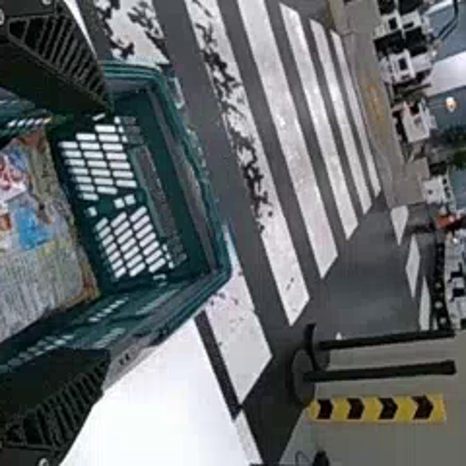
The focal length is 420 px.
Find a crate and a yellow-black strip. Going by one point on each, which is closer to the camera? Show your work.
Crate: pixel (133, 173), depth ~ 40.7 cm
Yellow-black strip: pixel (420, 410), depth ~ 223.3 cm
Compare the depths: 40.7 < 223.3
Closer to the camera: crate
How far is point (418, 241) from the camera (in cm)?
851.8
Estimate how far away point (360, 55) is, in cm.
646.7
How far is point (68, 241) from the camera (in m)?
0.38
